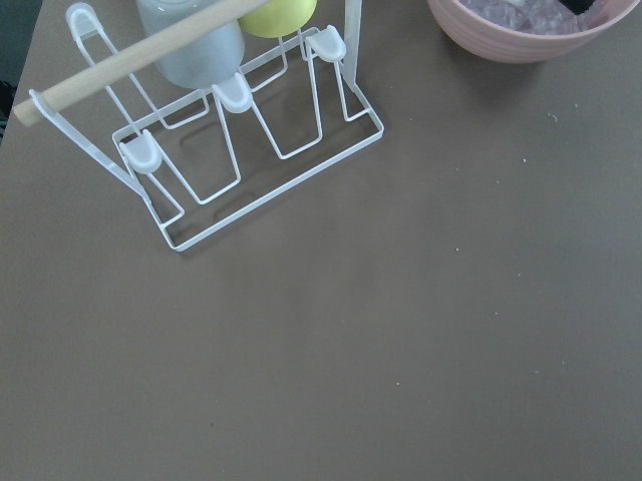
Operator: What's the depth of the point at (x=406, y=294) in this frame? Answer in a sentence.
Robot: From the lens, the point at (x=406, y=294) is about 422 mm away.
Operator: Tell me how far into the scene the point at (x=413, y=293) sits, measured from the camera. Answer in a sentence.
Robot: Measured from the camera, the point at (x=413, y=293) is 422 mm away.
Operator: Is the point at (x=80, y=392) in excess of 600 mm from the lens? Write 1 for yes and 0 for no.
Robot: 0
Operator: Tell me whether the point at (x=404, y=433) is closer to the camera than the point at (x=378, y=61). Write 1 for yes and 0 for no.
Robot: 1
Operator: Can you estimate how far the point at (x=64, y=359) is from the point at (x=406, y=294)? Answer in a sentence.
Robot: From the point at (x=406, y=294) to the point at (x=64, y=359) it is 310 mm.
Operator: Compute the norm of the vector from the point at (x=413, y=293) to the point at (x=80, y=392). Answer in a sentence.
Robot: As the crow flies, the point at (x=413, y=293) to the point at (x=80, y=392) is 307 mm.
